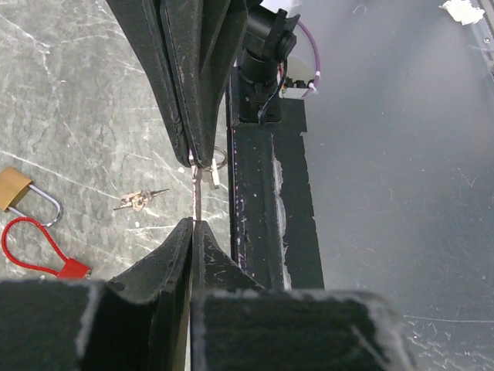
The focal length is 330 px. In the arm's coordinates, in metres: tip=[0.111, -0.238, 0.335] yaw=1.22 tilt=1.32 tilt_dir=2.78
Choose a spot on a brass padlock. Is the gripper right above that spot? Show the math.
Brass padlock: at (5, 191)
Going straight down, the gripper lands at: (194, 303)
Error right in the image ≈ -0.274 m
Error up in the image ≈ 0.144 m
Image right, in the arm's axes = (cos(yaw), sin(yaw)) = (cos(1.22), sin(1.22)) = (0.344, 0.939)
Image up, in the arm's axes = (-sin(yaw), cos(yaw)) = (-0.939, 0.344)
Move = error right × image right + error up × image up = -0.274 × (0.344, 0.939) + 0.144 × (-0.939, 0.344) = (-0.229, -0.208) m
Target = tip + move = (0.111, -0.238) + (-0.229, -0.208) = (-0.118, -0.446) m
Length of the move = √((-0.229)² + (-0.208)²) = 0.309 m
Lined up (within 0.02 m)? 0.309 ≥ 0.02, so no
